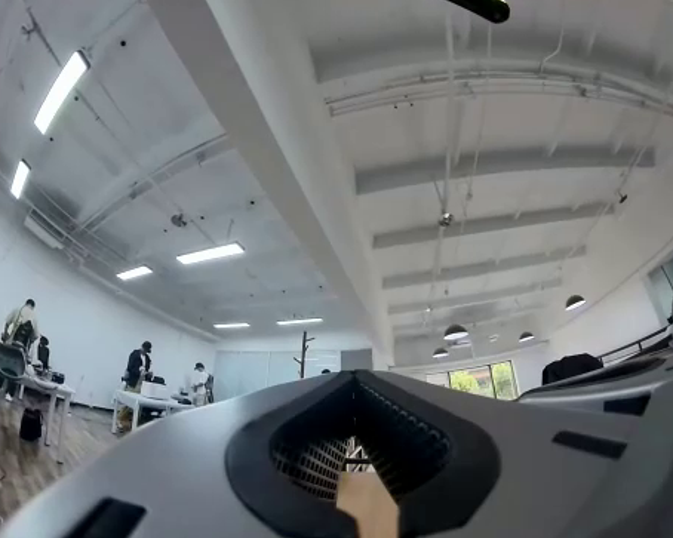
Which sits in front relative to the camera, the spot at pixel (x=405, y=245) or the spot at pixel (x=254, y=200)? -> the spot at pixel (x=254, y=200)
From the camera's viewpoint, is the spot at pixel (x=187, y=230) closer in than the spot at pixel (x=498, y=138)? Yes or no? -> no
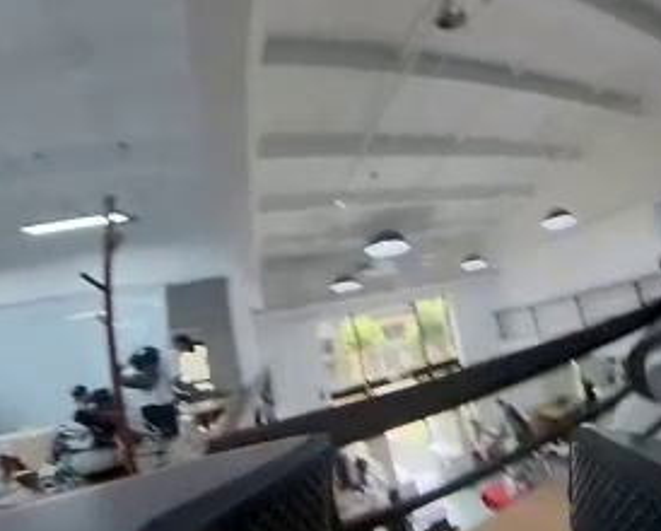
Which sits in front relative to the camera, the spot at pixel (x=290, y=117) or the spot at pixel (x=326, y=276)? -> the spot at pixel (x=290, y=117)
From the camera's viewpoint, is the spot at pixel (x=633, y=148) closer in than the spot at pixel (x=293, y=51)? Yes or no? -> no
